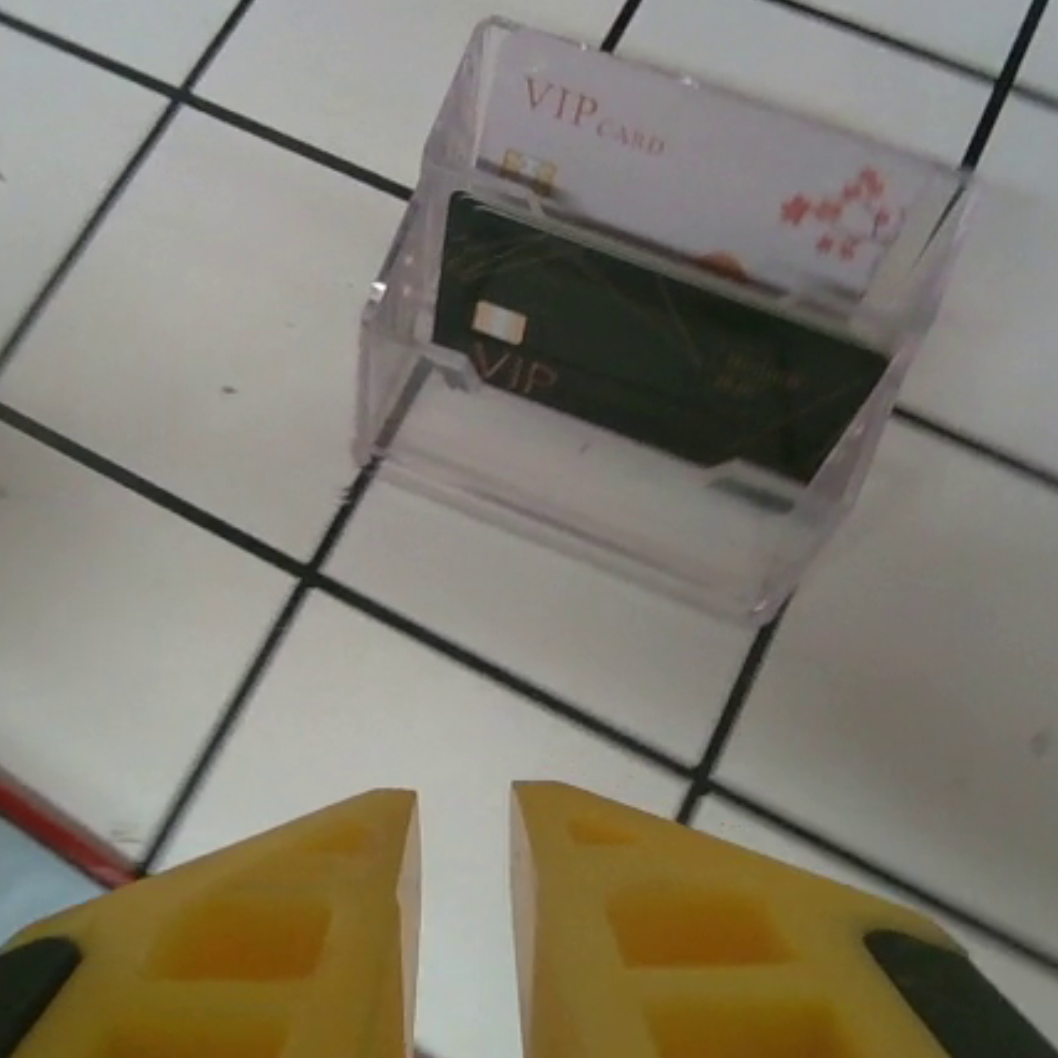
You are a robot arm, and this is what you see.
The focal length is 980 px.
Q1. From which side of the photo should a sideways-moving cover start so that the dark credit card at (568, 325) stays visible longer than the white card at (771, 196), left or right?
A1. right

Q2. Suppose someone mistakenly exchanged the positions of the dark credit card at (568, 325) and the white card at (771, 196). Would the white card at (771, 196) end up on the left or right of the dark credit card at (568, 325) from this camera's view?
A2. left

